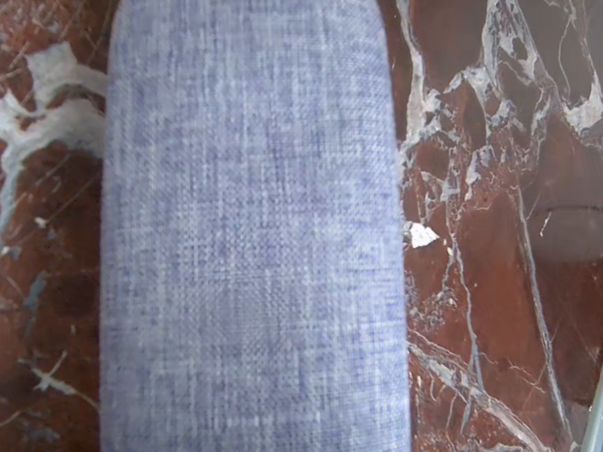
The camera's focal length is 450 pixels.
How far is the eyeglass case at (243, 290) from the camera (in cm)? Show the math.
Physical span ≈ 5.9 cm
Endpoints: (101, 290), (404, 290)
Apparent span = 404 - 101 = 303 px
Distance = focal length * physical span / apparent span = 450 * 5.9 / 303 = 8.8 cm
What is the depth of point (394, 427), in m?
0.084
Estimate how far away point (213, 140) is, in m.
0.084
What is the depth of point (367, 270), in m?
0.085
